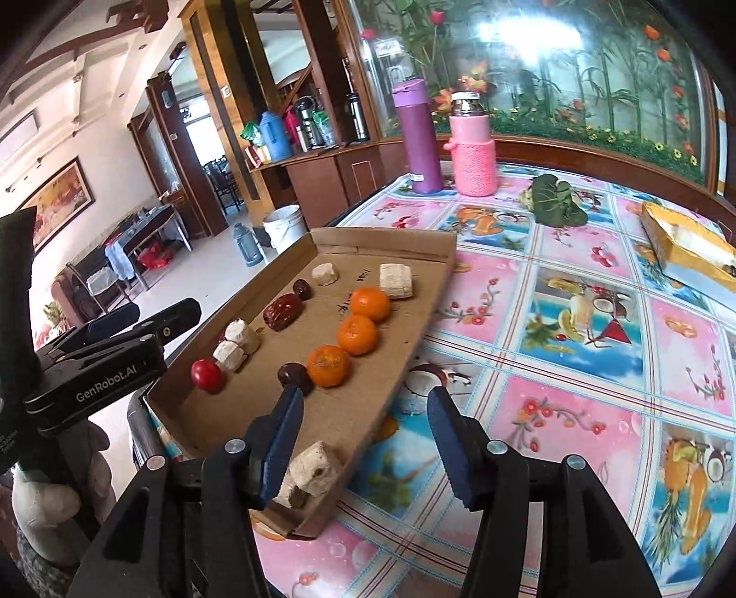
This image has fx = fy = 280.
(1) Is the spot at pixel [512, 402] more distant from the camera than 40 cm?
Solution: no
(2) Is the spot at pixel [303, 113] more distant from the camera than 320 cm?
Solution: no
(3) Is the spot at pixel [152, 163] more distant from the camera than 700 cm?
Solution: no
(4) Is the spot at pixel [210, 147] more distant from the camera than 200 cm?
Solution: yes
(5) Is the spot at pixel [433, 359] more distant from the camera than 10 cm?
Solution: yes
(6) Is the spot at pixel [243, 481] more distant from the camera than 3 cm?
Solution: yes
